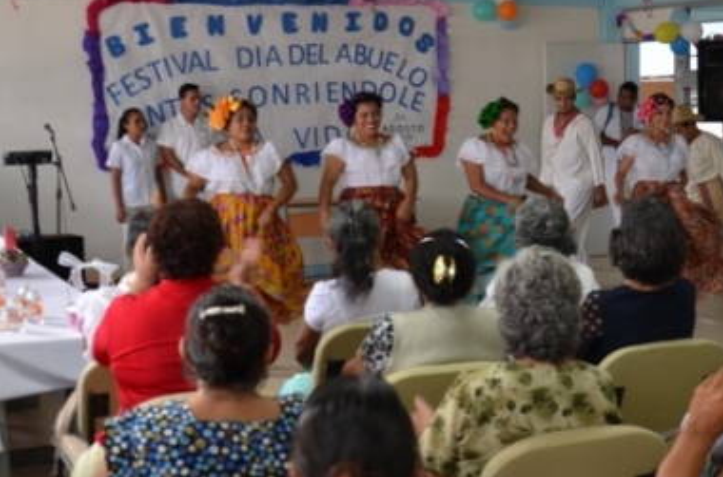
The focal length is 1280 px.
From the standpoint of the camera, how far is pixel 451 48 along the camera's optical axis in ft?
37.4

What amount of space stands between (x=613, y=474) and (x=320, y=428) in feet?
3.23

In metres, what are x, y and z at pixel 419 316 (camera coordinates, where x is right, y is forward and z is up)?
(0.16, 3.48, -0.21)

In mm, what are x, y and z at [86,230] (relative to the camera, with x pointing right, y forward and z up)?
(-2143, 10531, 60)

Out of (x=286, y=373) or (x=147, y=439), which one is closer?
(x=147, y=439)

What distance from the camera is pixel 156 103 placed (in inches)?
417

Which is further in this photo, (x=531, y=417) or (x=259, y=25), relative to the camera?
(x=259, y=25)

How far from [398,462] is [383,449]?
0.03 meters

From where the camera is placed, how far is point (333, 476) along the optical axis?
5.75 feet

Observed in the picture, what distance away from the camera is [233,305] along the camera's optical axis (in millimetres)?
2490

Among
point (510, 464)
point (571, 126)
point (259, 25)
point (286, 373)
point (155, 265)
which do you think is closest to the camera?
point (510, 464)

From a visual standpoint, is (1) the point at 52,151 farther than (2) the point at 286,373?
Yes

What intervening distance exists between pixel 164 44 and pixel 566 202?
144 inches

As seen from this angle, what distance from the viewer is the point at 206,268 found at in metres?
3.47

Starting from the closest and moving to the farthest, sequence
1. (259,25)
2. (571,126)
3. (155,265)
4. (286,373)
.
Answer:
(155,265)
(286,373)
(571,126)
(259,25)

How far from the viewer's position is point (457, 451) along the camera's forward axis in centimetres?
268

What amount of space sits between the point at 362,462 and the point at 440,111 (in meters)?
9.77

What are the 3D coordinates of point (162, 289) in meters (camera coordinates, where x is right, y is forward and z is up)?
(-0.51, 3.43, -0.13)

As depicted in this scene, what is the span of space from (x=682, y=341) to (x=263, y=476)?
4.92 feet

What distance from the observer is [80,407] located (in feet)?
12.2

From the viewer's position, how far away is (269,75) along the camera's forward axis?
10.8 meters

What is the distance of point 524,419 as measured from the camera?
269 centimetres

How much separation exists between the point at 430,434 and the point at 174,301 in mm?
964
